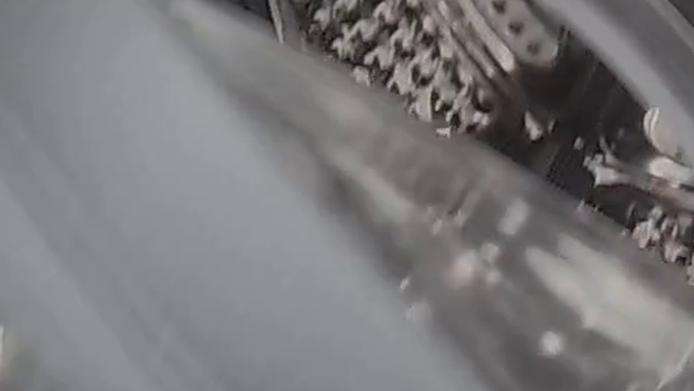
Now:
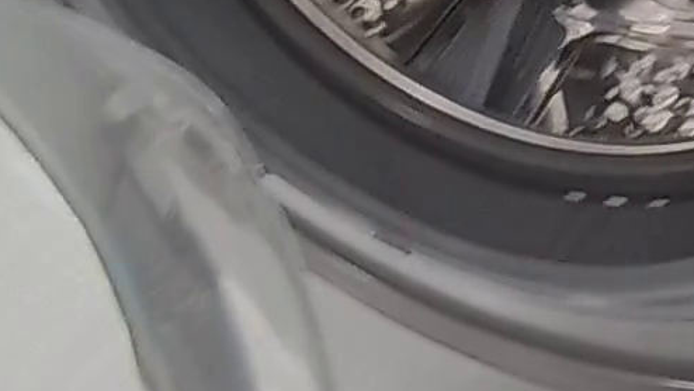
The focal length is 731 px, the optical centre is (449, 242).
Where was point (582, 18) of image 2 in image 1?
[609, 168]
